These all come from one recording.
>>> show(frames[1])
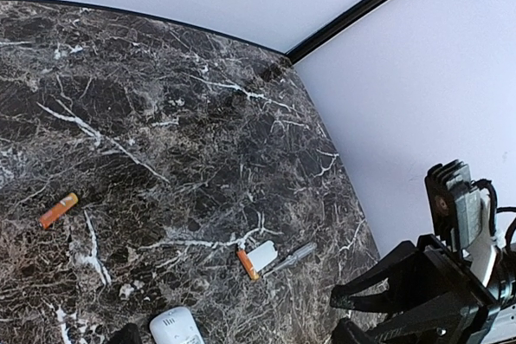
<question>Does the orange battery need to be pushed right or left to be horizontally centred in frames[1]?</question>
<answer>Right</answer>
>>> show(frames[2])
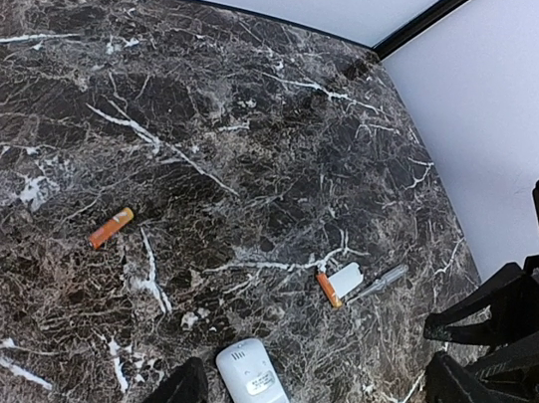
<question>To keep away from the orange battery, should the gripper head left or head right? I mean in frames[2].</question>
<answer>Right</answer>
